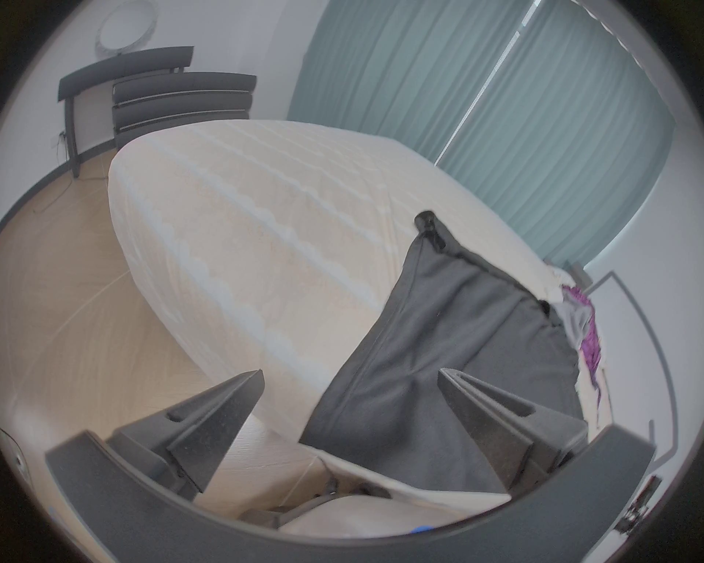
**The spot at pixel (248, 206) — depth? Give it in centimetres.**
16.3 cm

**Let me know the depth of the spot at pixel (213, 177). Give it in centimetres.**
16.9 cm

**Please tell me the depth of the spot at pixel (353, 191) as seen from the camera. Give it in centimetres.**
26.8 cm

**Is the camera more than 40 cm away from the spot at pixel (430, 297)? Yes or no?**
no

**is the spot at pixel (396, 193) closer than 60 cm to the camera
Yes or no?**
yes

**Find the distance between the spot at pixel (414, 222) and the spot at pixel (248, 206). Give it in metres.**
0.234 m

